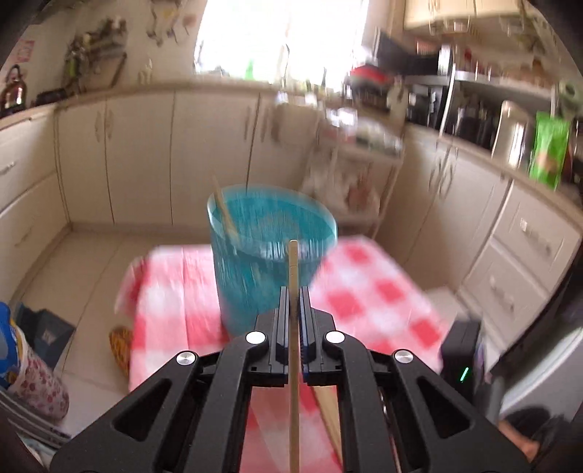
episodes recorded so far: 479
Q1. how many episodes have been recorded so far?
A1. 479 episodes

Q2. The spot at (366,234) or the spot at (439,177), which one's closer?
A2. Between the spot at (439,177) and the spot at (366,234), the lens is nearest to the spot at (439,177).

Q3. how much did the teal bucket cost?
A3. can't tell the price of the bucket from a photo.

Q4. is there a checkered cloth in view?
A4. yes, there is

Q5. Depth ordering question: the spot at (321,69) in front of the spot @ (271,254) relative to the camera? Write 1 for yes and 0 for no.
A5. 0

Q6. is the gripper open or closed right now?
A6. looks closed

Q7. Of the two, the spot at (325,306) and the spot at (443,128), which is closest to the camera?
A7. In the comparison between the spot at (325,306) and the spot at (443,128), the closer to the camera is the spot at (325,306).

